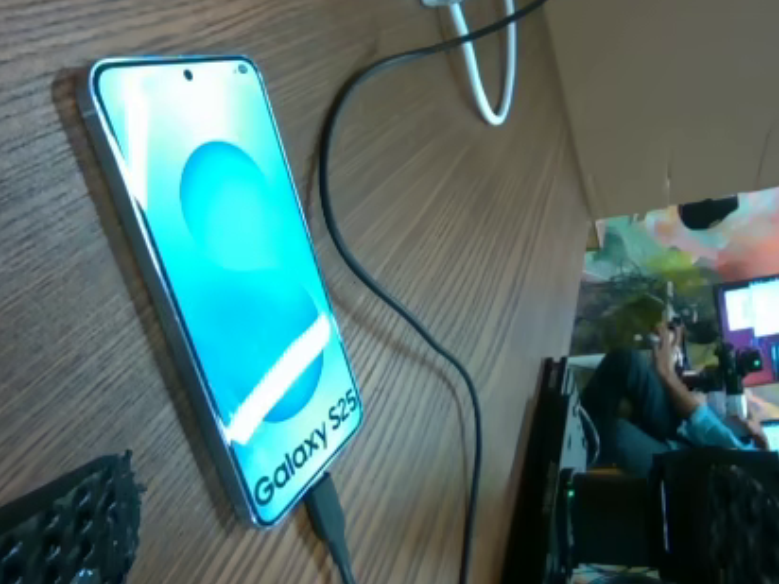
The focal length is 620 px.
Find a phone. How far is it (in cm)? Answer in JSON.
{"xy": [176, 110], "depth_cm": 17.8}
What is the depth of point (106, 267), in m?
0.159
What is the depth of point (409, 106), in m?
0.348
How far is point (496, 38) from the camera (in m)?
0.527
